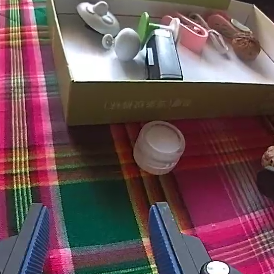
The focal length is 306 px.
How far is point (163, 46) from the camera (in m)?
0.21
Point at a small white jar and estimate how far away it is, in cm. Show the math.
Location: (159, 147)
Opposite edges: (146, 172), (170, 124)
Apparent size = √((170 - 146)² + (172 - 124)²) = 54 px
Actual size ≈ 3.1 cm
Distance from the camera = focal length · actual size / apparent size = 306 · 3.1 / 54 = 17.6 cm
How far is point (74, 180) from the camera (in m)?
0.16
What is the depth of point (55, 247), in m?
0.14
